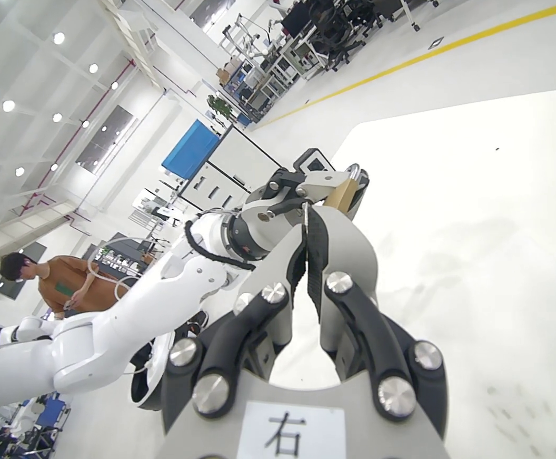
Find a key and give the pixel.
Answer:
(306,214)

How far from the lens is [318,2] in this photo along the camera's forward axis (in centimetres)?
358.9

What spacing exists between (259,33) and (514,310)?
6691mm

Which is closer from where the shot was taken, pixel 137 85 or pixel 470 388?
pixel 470 388

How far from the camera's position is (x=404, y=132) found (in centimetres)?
46.6

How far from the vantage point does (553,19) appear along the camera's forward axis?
43.66 inches

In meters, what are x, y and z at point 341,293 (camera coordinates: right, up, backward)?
(0.022, -0.021, -0.082)

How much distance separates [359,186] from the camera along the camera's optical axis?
17.9cm

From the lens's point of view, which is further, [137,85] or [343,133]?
[137,85]

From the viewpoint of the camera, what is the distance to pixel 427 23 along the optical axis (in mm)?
2347

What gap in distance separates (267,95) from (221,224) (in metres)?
5.922

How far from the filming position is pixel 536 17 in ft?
4.003

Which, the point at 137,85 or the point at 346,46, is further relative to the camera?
the point at 137,85

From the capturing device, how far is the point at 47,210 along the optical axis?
5360mm

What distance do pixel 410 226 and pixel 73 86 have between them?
6.259 m

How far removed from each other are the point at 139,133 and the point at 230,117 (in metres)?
2.091

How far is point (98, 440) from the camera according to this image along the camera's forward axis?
8.465ft

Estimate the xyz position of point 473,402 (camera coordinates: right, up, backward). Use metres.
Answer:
(0.169, -0.151, -0.197)
